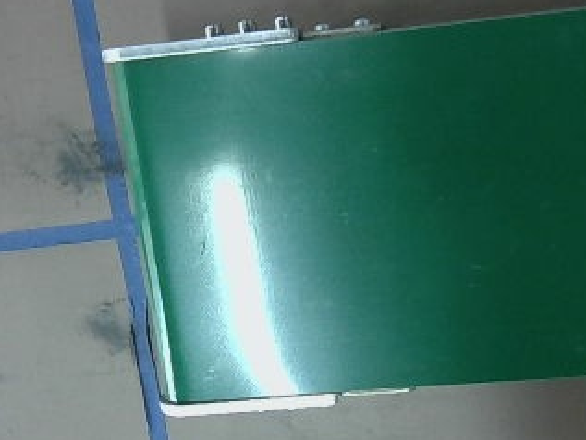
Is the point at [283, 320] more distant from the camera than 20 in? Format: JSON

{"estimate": false}

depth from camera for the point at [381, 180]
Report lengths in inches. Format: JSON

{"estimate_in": 13.9}

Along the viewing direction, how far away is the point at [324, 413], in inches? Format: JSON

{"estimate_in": 17.7}

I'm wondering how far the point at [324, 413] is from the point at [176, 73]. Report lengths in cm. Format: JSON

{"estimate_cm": 19.8}

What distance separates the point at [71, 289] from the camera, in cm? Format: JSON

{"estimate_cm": 45.5}

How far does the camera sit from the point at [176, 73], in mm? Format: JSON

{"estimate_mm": 355}

